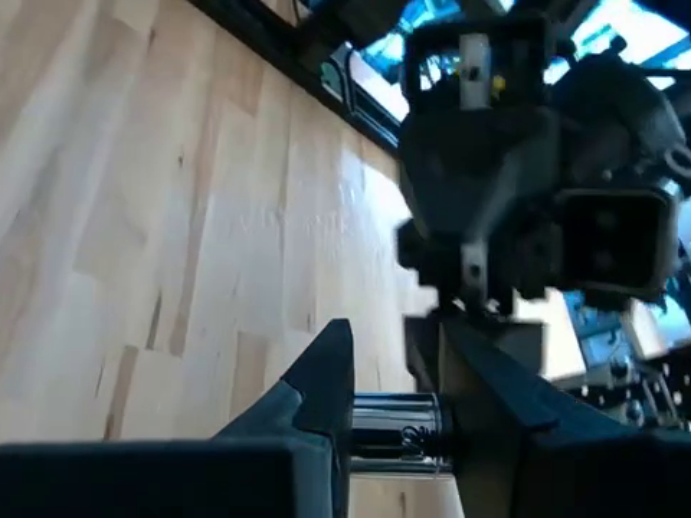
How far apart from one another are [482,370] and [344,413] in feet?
0.08

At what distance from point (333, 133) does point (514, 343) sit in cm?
49.8

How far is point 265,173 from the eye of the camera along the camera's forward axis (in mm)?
493

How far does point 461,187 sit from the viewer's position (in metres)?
0.17

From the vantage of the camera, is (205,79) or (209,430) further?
(205,79)

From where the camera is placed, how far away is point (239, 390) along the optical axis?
365 millimetres

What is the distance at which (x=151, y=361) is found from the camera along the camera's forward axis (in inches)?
12.69

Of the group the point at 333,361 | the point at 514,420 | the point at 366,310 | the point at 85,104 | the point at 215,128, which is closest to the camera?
the point at 514,420

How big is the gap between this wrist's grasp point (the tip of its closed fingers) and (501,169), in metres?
0.09

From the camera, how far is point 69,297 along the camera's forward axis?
0.986ft

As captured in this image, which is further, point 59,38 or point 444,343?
point 59,38

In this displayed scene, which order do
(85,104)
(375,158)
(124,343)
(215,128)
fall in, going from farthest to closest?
(375,158) → (215,128) → (85,104) → (124,343)

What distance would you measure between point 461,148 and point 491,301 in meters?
0.07

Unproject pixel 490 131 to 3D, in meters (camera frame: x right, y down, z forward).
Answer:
(0.055, -0.048, 0.175)

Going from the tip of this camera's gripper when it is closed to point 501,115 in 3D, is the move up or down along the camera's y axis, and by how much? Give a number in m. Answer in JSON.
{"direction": "up", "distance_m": 0.074}

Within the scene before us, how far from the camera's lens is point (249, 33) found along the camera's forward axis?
0.55 m

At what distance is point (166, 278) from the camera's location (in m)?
0.36

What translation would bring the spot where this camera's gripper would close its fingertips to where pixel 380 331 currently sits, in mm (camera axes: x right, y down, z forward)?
(28, 63, 420)

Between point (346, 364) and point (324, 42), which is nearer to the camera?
point (346, 364)

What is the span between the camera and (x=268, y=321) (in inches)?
16.30

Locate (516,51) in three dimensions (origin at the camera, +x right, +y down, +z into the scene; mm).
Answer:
(69, -84, 187)

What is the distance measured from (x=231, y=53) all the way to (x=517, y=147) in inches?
17.92

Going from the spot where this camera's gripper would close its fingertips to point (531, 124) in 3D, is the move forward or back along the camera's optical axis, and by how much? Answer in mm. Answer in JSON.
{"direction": "forward", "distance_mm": 63}

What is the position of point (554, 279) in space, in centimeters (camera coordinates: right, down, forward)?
(9.7, 1.0, 21.4)

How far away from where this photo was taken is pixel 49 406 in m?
0.27

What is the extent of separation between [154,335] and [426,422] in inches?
11.17

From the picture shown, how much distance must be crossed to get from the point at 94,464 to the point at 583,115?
0.875 feet
